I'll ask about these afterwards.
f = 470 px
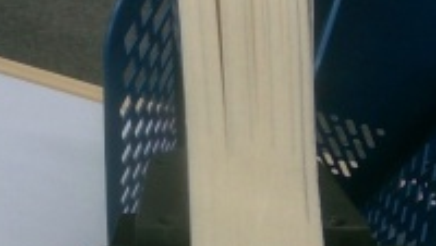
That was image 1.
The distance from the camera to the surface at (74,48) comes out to 127.9 cm.
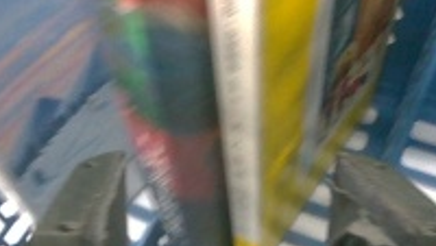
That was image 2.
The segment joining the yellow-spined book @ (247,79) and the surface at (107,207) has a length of 7.6 cm.
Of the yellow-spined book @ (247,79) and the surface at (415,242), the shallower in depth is the surface at (415,242).
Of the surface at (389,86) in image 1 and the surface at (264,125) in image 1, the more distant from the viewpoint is the surface at (389,86) in image 1.
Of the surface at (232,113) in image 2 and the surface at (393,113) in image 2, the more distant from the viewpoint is the surface at (393,113) in image 2.
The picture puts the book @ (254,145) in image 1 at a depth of 7.9 cm.
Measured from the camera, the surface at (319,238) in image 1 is 7.5 cm away.
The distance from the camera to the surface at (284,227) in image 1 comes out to 7.5 cm.
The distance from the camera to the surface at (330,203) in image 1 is 8.7 cm.
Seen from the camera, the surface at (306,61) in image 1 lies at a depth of 8.2 cm.
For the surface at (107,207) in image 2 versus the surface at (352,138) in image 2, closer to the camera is the surface at (107,207) in image 2.
